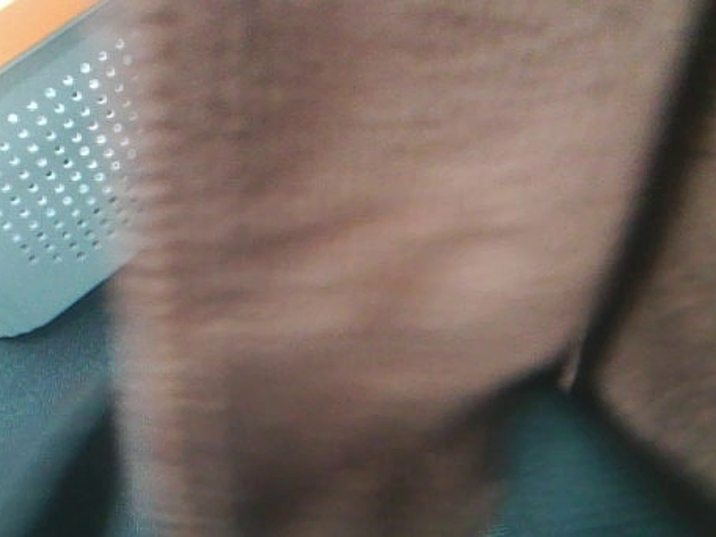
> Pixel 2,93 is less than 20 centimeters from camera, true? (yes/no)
No
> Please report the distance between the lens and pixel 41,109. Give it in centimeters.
32 centimeters
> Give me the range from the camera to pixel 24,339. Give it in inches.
17 inches
